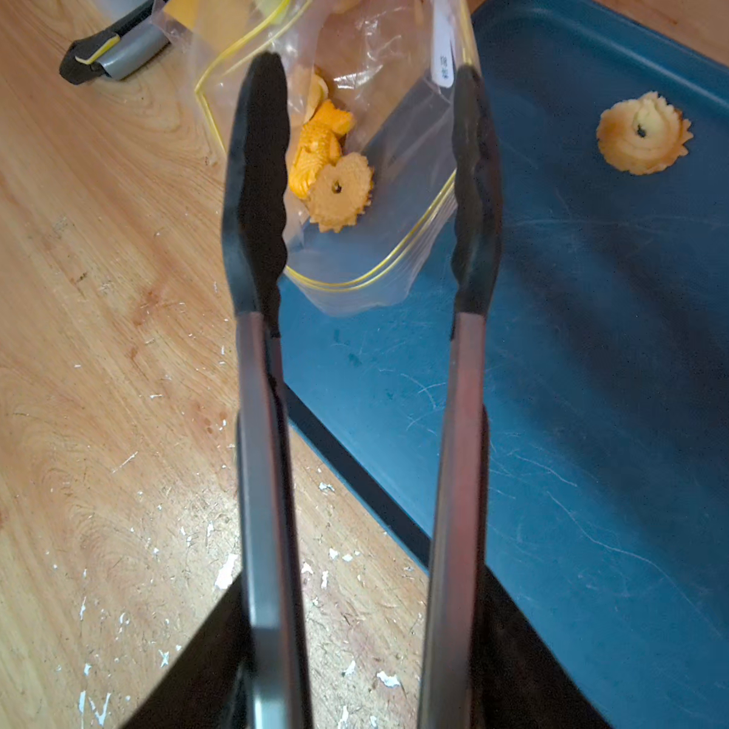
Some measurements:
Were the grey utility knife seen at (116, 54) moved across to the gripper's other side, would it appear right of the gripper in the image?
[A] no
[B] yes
B
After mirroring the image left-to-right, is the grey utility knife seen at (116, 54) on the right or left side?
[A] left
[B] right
B
